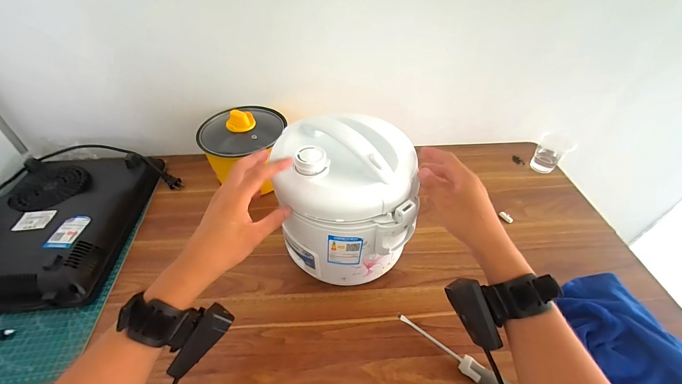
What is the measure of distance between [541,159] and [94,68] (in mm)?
1066

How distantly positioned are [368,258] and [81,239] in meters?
0.487

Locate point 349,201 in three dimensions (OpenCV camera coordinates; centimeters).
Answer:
(1.0, 1.2, 34.6)

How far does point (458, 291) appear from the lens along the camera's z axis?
31.1cm

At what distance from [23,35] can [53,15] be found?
0.222ft

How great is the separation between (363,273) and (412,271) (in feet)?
0.379

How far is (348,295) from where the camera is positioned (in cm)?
47.5

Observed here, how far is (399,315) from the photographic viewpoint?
442mm

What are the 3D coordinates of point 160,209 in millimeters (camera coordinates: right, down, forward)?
(-381, 36, 616)

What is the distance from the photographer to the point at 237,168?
34.0cm

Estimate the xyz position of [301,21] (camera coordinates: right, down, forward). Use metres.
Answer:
(-0.103, -0.449, 0.771)

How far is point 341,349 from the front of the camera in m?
0.416

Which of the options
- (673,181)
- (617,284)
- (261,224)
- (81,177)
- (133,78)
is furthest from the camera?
(673,181)

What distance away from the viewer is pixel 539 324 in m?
0.278

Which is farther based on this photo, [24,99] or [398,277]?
[24,99]

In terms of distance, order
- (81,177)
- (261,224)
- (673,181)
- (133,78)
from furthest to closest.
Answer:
(673,181) > (133,78) > (81,177) > (261,224)

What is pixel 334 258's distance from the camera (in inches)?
15.76

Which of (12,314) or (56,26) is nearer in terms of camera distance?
(12,314)

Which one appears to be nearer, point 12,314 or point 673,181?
point 12,314

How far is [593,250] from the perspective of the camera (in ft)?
1.808

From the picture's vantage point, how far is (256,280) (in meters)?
0.493

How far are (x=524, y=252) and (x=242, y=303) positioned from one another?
50.8 cm

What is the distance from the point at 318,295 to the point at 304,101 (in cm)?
59.2
